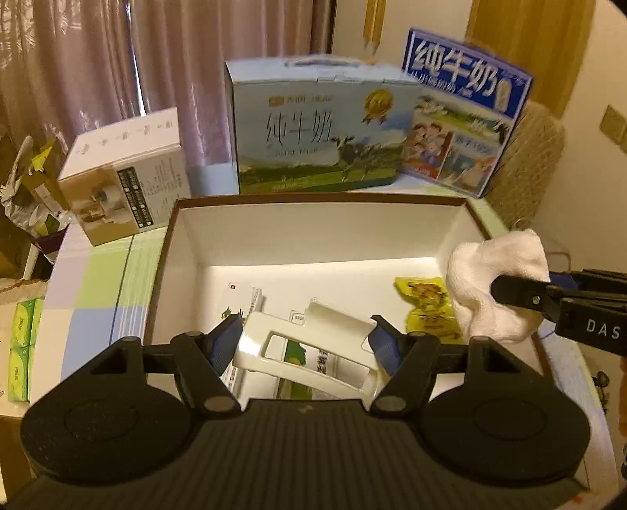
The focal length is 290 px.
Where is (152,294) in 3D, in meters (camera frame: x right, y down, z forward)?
(-0.123, 0.036, 0.210)

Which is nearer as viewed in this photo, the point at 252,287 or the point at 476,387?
the point at 476,387

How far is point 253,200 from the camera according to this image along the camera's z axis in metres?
0.297

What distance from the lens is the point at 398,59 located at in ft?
2.090

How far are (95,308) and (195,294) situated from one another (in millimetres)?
151

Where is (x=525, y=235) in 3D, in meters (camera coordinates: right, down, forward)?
(0.150, -0.009, 0.158)

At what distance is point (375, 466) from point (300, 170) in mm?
415

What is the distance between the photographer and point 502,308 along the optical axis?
0.167 m

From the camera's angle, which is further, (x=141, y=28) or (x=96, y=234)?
(x=141, y=28)

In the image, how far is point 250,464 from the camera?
42mm

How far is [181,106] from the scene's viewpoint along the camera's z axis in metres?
1.132

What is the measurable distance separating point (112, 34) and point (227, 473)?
1382 millimetres

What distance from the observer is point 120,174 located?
0.313 metres

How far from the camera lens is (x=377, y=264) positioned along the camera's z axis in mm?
393

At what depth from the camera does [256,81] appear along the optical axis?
0.303 metres

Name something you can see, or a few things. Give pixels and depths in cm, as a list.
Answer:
- light-blue milk carton (313,133): 38.1 cm
- bunched white cloth (489,274): 17.8 cm
- white plastic bracket (250,348): 13.0 cm
- white box (125,176): 31.9 cm
- dark-blue milk carton (466,110): 40.5 cm

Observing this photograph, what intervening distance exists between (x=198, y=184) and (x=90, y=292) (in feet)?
0.840

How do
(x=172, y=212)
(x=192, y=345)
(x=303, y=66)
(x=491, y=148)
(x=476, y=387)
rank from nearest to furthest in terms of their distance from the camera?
(x=476, y=387) < (x=192, y=345) < (x=172, y=212) < (x=303, y=66) < (x=491, y=148)
